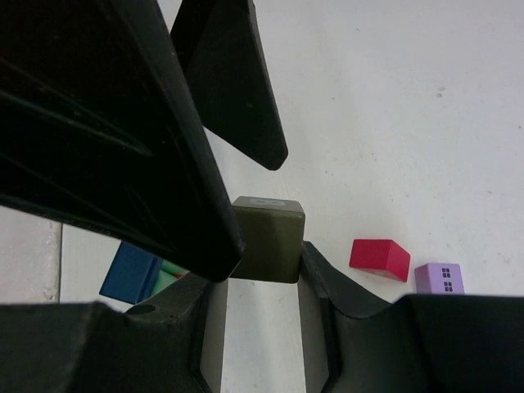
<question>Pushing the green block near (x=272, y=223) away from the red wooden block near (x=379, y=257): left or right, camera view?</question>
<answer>Left</answer>
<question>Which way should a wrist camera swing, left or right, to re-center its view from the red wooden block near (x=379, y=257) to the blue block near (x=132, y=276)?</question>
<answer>Left</answer>
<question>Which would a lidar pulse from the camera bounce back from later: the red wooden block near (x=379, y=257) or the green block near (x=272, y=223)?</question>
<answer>The red wooden block</answer>
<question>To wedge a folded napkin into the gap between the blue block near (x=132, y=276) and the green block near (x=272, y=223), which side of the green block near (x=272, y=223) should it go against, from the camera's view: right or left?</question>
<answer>Left</answer>
